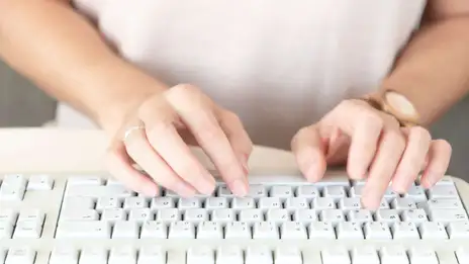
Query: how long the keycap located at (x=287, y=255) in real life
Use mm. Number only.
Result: 18
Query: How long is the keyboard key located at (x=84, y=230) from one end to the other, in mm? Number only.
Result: 35
